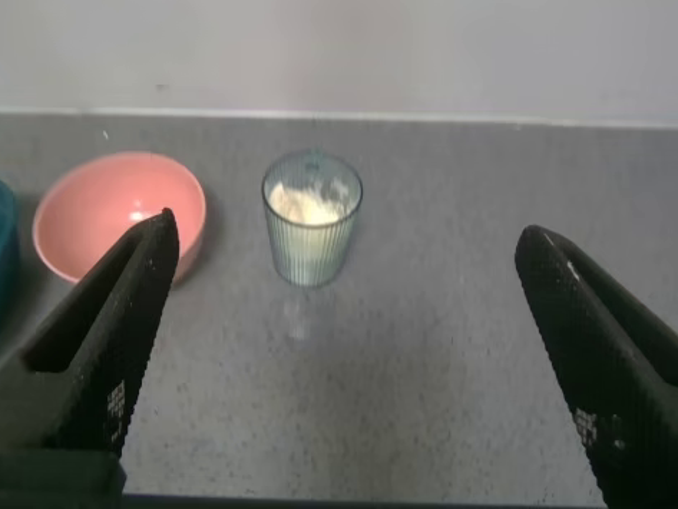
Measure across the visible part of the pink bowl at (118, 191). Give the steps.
Actual span ~ 14.5 cm
Edges: (35, 217), (204, 217)
Apparent span = 204 - 35 = 169 px
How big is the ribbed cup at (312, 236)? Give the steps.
Actual span ~ 12.4 cm
Edges: (312, 151), (312, 286)
Apparent span = 286 - 151 = 135 px
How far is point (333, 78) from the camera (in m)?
0.544
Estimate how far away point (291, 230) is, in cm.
37.4
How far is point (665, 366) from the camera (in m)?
0.078
